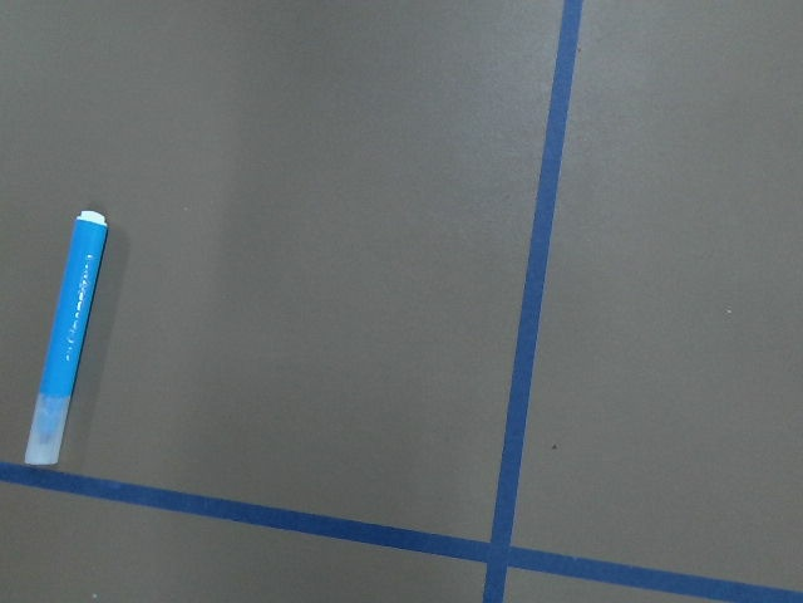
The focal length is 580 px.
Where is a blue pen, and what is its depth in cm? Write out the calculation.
Location: (88, 244)
Endpoints: (39, 463), (94, 213)
Apparent span = √((94 - 39)² + (463 - 213)²) = 256 px
Physical span ≈ 13.7 cm
Depth = focal length · physical span / apparent span = 580 · 13.7 / 256 = 31.0 cm
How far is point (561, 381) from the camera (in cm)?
30.5
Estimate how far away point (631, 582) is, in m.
0.292
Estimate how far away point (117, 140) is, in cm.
32.9
